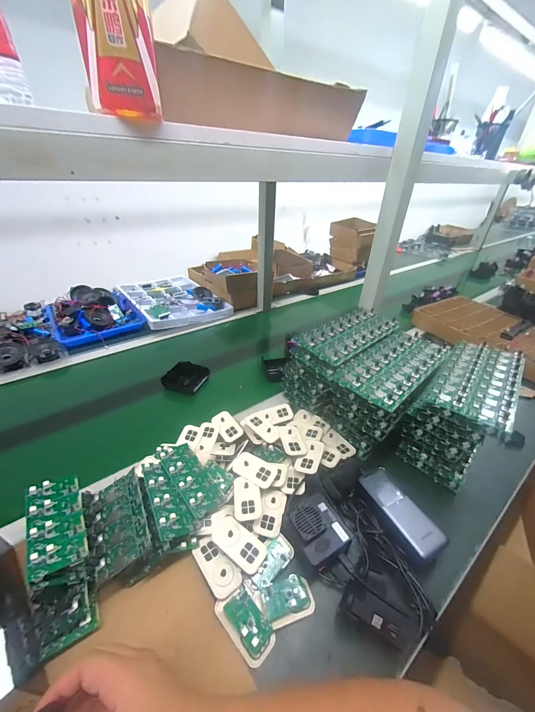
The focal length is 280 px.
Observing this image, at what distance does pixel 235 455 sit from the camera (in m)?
0.501

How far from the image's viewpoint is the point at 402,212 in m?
0.587

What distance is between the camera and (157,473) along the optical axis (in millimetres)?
432

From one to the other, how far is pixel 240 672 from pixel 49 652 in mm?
207

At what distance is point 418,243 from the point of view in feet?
7.183

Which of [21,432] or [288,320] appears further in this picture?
[288,320]

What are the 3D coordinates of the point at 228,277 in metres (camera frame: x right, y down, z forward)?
(-0.137, -0.278, 0.996)

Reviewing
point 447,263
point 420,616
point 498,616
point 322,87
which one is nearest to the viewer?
point 420,616

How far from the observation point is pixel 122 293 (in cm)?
103.0

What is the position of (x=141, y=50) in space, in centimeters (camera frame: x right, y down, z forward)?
(-11.7, -28.5, 26.2)

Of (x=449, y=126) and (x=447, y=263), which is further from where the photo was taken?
(x=447, y=263)

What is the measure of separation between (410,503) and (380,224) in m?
0.538

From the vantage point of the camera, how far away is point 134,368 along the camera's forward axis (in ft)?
3.008

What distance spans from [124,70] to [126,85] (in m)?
0.010

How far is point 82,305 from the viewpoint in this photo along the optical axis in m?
0.896

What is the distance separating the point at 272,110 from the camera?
1.409 ft

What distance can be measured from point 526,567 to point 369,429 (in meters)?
0.552

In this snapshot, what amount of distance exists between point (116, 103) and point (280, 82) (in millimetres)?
247

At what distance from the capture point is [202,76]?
353mm

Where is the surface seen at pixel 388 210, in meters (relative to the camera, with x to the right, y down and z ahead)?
(0.251, -0.302, 0.583)

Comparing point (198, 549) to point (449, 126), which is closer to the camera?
point (198, 549)

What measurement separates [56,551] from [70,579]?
37 mm

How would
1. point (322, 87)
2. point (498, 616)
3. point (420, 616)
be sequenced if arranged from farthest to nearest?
point (498, 616), point (322, 87), point (420, 616)
